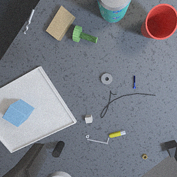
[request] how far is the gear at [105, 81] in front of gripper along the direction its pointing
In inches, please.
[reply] approximately 11.1 inches
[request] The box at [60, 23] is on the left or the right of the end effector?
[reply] left
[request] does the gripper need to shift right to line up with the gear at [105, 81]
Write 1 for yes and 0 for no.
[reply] 0
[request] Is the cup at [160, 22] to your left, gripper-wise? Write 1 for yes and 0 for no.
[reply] 0
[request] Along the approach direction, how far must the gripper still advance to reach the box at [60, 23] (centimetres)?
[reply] approximately 27.9 centimetres
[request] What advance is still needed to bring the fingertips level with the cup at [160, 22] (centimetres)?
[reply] approximately 27.8 centimetres
